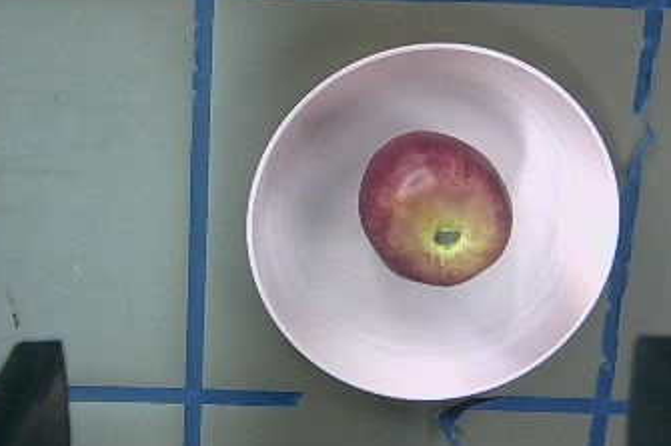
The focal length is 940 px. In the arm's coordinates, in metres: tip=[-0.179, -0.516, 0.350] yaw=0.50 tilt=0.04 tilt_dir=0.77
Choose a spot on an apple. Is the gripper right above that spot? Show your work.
Apple: at (435, 211)
Going straight down, the gripper lands at: (289, 81)
Offset right in the picture ≈ 0.065 m
Offset up in the picture ≈ -0.052 m
Picture right, in the arm's axes = (cos(yaw), sin(yaw)) = (cos(0.50), sin(0.50)) = (0.878, 0.479)
Picture up, in the arm's axes = (-sin(yaw), cos(yaw)) = (-0.479, 0.878)
Move = offset right × picture right + offset up × picture up = 0.065 × (0.878, 0.479) + (-0.052) × (-0.479, 0.878) = (0.082, -0.015) m
New position = tip + move = (-0.179, -0.516) + (0.082, -0.015) = (-0.097, -0.531) m
Length of the move = √(0.082² + (-0.015)²) = 0.083 m
Lined up (within 0.02 m)? 0.083 ≥ 0.02, so no
